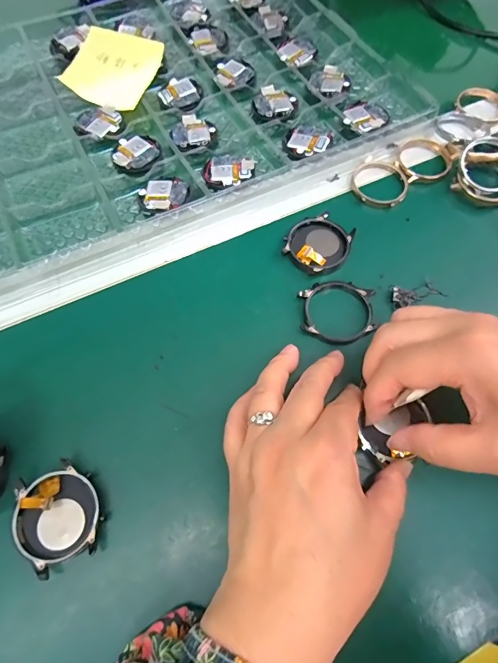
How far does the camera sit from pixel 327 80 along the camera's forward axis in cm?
37.4

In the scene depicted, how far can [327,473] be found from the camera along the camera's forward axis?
0.169 metres

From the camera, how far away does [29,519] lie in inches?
8.57

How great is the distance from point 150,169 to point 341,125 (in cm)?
17.3

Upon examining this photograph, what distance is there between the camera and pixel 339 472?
17.0cm

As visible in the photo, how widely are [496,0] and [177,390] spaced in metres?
0.710

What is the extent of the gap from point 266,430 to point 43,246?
0.220 m

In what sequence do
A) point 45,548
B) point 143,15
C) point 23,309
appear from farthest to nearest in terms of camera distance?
point 143,15 > point 23,309 > point 45,548

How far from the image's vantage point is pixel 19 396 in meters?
0.244

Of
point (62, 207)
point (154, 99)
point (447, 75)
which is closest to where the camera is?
point (62, 207)

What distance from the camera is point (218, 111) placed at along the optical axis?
373 millimetres

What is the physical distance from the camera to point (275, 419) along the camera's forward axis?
0.204m

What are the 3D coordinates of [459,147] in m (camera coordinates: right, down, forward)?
(0.176, -0.154, 0.329)

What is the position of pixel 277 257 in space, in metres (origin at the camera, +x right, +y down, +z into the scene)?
(0.021, -0.056, 0.294)

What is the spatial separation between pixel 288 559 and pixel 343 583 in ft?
0.077

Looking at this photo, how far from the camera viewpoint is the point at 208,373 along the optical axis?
0.253 m

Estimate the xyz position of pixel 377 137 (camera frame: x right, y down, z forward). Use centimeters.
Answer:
(11.3, -17.1, 34.6)

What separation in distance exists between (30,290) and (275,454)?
0.694 ft

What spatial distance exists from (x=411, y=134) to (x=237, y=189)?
0.173 metres

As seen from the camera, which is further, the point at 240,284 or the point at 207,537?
the point at 240,284

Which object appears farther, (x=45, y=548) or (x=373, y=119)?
(x=373, y=119)

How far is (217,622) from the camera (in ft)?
0.541

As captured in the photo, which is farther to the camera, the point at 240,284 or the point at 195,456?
the point at 240,284
